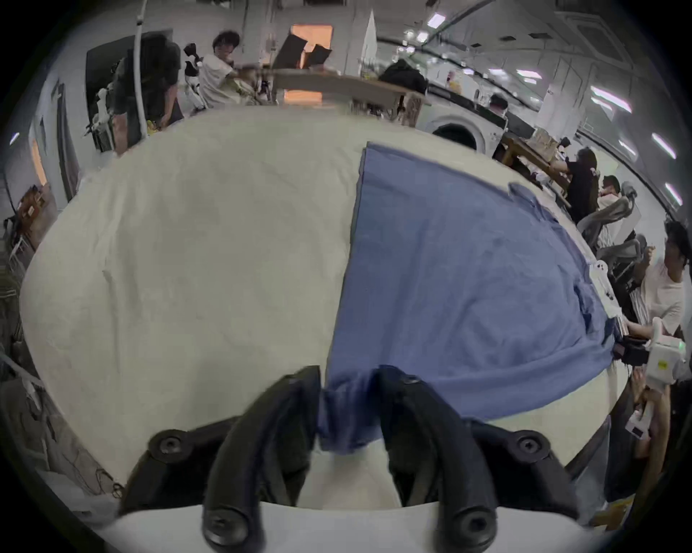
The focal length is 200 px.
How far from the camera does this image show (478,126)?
2.881 ft
